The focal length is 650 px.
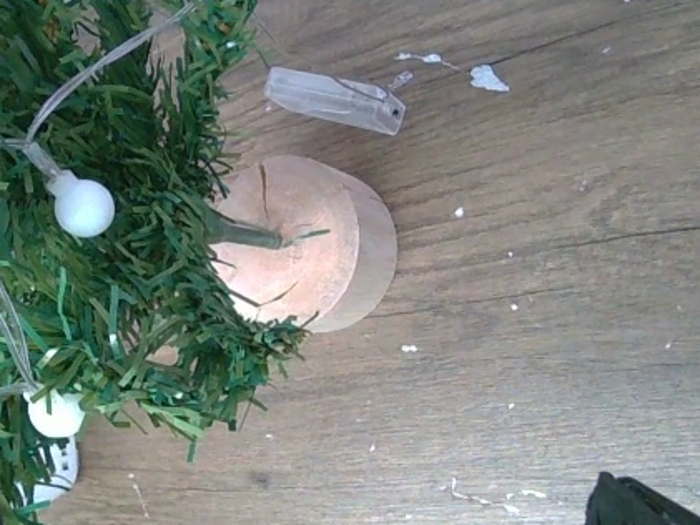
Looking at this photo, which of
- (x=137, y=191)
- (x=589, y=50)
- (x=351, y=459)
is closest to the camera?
(x=137, y=191)

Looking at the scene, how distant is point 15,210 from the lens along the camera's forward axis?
0.16m

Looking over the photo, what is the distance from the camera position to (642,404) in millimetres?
305

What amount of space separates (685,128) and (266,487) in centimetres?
29.8

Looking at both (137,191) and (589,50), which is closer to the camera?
(137,191)

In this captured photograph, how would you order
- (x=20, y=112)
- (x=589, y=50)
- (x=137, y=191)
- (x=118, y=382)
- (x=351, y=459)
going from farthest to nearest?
(x=351, y=459), (x=589, y=50), (x=137, y=191), (x=20, y=112), (x=118, y=382)

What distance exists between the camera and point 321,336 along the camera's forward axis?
0.38 metres

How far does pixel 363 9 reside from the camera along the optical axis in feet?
1.28

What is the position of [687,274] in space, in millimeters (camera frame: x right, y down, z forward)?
(152, 6, 302)

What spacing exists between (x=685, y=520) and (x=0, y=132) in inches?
6.78

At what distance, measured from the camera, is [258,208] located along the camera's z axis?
0.35 m

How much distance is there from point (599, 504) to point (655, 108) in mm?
267

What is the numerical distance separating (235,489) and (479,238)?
21.7 centimetres

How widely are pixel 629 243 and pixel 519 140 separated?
7.5cm

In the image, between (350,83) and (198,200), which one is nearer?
(198,200)

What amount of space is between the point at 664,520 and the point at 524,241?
0.864 feet

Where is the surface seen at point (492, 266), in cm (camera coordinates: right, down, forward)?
(7.4, 0.2, 34.2)

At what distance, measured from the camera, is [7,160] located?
0.17m

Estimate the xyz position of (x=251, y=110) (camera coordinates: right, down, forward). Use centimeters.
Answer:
(-6.4, -9.9, 42.1)

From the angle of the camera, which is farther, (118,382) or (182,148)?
(182,148)

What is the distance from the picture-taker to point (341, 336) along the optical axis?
37.8cm

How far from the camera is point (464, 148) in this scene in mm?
355

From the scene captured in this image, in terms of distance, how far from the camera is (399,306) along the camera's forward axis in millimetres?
363
